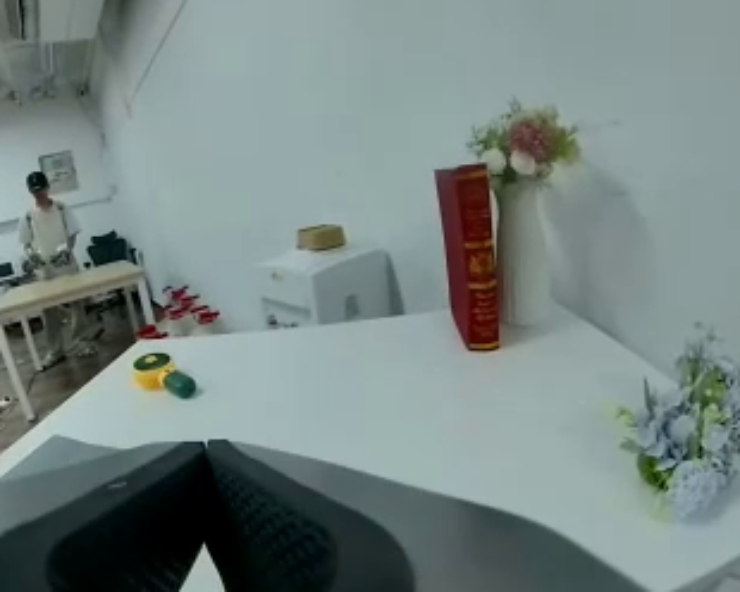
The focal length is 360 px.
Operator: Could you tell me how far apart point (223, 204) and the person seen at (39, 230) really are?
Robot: About 187 cm.
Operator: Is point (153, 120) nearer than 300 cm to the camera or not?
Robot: Yes.
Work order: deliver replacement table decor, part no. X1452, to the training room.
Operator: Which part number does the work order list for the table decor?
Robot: The work order lists part number X1452.
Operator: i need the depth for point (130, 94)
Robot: About 234 cm.
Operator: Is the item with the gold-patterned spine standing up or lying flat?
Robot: It is standing upright.
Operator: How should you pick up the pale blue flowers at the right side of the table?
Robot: Grip them gently, low down near the stems if you can reach them, so the petals aren't crushed.
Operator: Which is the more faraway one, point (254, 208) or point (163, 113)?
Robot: Point (163, 113).
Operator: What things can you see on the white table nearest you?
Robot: A red book, a white vase of flowers, a bunch of blue flowers, and a small yellow-and-green object.
